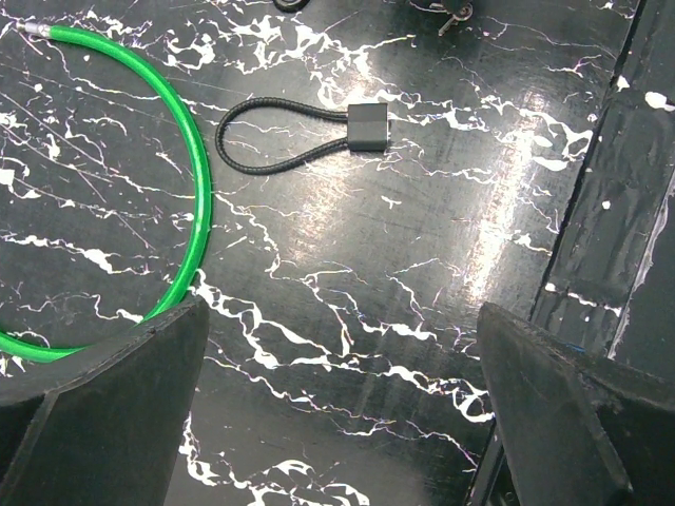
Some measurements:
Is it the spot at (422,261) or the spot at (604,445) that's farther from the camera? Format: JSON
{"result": "spot at (422,261)"}

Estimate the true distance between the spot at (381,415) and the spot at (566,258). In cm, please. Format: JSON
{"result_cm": 19.0}

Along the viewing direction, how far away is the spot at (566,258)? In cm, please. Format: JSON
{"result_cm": 35.0}

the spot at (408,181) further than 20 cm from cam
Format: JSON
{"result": true}

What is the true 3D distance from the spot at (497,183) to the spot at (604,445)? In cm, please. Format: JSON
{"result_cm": 30.5}

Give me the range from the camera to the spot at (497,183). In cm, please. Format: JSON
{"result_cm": 35.5}

